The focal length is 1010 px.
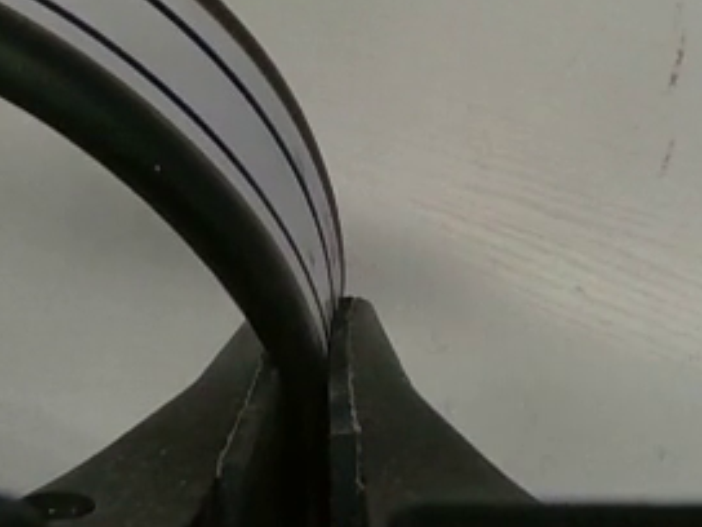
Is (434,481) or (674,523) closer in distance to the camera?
(674,523)

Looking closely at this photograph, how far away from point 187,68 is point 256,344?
1.31 inches

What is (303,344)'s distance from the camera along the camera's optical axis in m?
0.116

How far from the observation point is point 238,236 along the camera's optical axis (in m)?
0.105

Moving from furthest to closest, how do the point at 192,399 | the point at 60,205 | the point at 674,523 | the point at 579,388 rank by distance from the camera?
1. the point at 60,205
2. the point at 579,388
3. the point at 192,399
4. the point at 674,523

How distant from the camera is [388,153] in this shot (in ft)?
1.336

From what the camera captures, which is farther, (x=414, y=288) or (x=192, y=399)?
(x=414, y=288)

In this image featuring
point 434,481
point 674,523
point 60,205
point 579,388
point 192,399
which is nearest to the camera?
point 674,523

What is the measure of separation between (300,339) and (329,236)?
25 mm

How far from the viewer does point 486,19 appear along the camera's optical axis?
40.3cm

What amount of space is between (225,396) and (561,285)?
303 millimetres

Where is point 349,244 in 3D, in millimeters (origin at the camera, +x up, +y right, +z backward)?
(8, 0, -408)

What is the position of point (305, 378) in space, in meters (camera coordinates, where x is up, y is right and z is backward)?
(-0.012, -0.005, -0.111)

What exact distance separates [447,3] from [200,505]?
0.356 meters

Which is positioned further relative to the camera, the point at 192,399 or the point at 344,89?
the point at 344,89

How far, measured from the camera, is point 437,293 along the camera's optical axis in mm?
401

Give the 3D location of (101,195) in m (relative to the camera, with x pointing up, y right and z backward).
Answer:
(0.029, -0.105, -0.428)

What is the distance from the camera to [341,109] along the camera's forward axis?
1.350ft

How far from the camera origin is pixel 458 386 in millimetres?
398

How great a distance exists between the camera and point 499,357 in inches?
15.59

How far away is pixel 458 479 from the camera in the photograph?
0.274ft

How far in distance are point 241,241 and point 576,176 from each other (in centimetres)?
30.7

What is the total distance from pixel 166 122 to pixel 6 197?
1.180 feet
